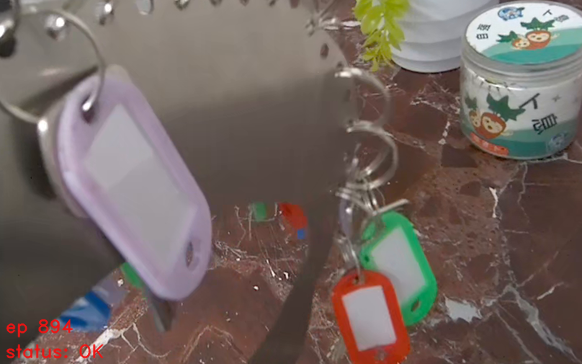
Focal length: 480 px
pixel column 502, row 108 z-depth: 15.9 inches.
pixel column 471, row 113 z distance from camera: 17.0 inches.
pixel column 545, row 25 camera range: 15.5 inches.
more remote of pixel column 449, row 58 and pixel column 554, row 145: Pixel column 449, row 58.
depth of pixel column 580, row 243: 15.0 inches.
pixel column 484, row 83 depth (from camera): 15.7 inches.
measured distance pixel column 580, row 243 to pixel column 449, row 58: 7.8 inches.
